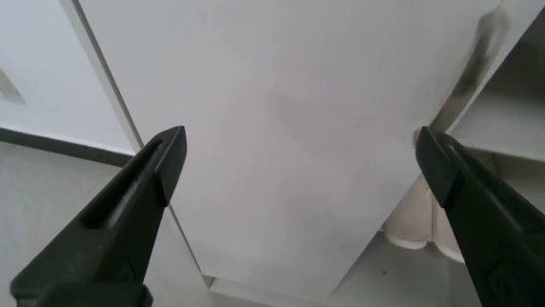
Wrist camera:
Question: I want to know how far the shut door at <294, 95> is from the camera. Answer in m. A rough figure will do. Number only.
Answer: 0.23

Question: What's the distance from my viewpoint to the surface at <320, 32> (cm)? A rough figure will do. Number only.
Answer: 19

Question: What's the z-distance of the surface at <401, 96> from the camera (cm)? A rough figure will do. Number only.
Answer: 21

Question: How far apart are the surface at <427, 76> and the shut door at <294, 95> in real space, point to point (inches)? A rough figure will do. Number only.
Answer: 4

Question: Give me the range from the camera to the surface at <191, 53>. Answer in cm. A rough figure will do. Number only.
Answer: 22

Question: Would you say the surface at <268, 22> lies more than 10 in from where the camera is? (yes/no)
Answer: no

